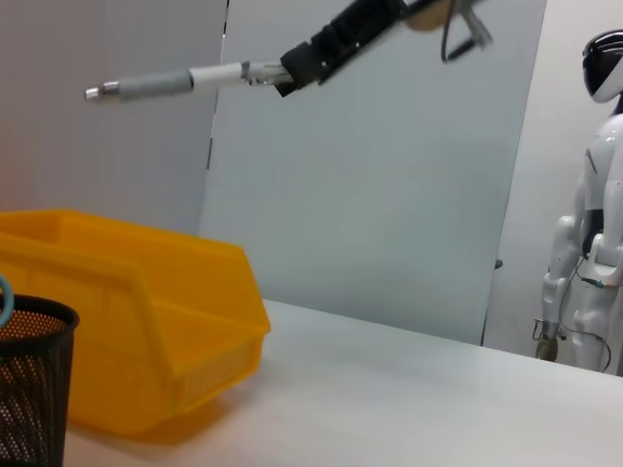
the spot at pixel (323, 416)/the spot at pixel (437, 172) closer to camera = The spot at pixel (323, 416).
the spot at pixel (153, 16) or the spot at pixel (520, 200) farther away = The spot at pixel (520, 200).
farther item, the spot at pixel (453, 241) vs the spot at pixel (593, 203) = The spot at pixel (593, 203).
the spot at pixel (575, 453) distance from viewpoint = 523 millimeters.
3D distance between the spot at pixel (575, 453) and the spot at pixel (453, 241) = 346 millimeters.
true distance the spot at pixel (593, 203) to the spot at pixel (520, 200) = 494 millimeters.
